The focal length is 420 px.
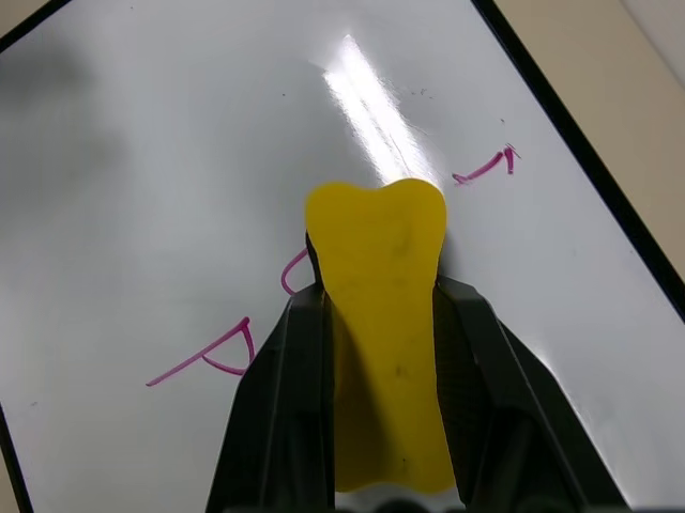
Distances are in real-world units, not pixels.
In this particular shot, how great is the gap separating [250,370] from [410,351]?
3.5 cm

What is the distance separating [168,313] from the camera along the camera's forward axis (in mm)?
129

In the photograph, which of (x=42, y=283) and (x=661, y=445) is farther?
(x=42, y=283)

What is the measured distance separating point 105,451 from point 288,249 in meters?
0.085

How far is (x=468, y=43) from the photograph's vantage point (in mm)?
119

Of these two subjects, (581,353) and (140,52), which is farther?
(140,52)

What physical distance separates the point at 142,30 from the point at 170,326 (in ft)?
0.323

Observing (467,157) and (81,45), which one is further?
(81,45)

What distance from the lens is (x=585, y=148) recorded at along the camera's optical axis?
112 mm

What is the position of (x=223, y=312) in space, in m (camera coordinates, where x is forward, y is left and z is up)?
(0.126, 0.034, -0.017)

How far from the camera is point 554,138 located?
11.3 centimetres

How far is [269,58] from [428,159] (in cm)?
5.9

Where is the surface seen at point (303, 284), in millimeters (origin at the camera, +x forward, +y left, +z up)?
(122, 10, -8)

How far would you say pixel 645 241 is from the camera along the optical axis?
10.8cm

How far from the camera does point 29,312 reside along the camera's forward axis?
139 mm

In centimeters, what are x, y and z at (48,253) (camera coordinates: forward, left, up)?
(13.9, 9.6, 0.1)

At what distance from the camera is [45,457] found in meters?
0.134

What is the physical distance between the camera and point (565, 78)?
0.114m

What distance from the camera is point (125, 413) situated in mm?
130

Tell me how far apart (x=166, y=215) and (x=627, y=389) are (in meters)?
0.137

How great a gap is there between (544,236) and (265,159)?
0.082 meters
